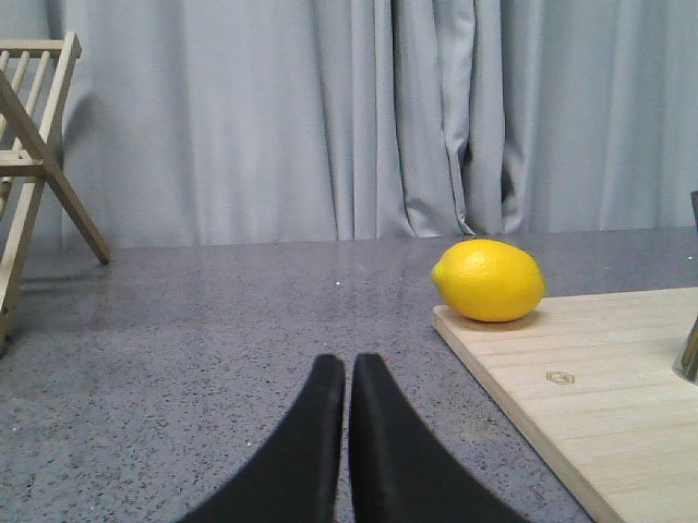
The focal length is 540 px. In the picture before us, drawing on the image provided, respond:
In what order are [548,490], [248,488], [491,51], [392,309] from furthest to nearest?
[491,51], [392,309], [548,490], [248,488]

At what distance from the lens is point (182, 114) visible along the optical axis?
0.743 meters

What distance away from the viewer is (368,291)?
566 mm

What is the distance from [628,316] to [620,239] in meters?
0.378

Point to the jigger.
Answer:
[692, 343]

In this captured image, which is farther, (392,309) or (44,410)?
(392,309)

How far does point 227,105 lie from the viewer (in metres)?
0.754

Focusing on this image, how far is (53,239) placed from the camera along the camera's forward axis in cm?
74.1

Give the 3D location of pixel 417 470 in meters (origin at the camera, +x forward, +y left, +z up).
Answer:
(0.069, -0.009, -0.029)

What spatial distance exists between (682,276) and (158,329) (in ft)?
1.827

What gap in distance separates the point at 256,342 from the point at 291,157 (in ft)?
1.217

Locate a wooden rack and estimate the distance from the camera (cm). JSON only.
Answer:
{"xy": [33, 154], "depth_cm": 48.8}

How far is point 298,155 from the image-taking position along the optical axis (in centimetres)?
75.6

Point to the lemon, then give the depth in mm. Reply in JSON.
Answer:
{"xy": [488, 279], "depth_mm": 397}

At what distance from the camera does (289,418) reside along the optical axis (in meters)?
0.083

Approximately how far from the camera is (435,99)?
29.13 inches

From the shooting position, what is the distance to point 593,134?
813 mm

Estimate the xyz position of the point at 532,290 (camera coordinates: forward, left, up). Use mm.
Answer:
(408, -138, -39)

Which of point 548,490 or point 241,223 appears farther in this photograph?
point 241,223

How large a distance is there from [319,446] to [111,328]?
0.456m
